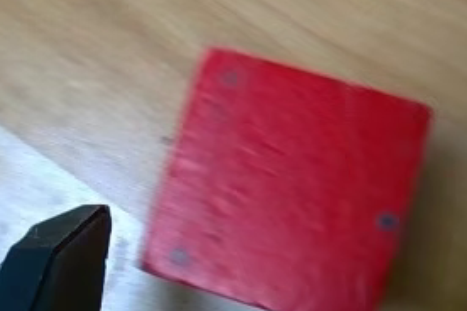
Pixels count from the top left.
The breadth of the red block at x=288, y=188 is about 1.6 inches.
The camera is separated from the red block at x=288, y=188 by 4.3 inches.
